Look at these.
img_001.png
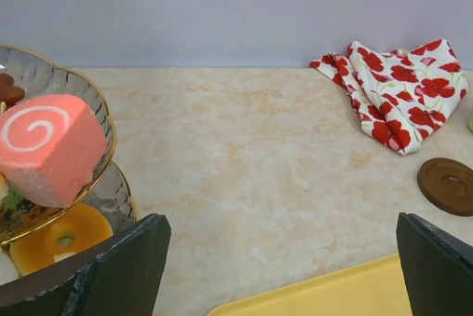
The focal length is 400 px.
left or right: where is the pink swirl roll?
Left.
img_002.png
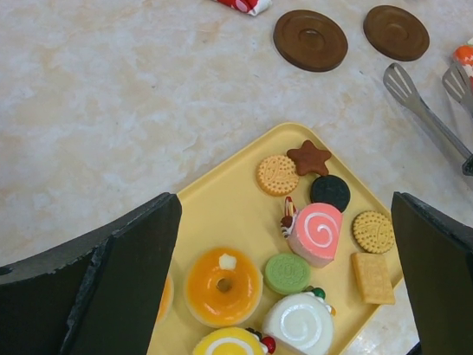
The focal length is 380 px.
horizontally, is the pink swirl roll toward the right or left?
Right.
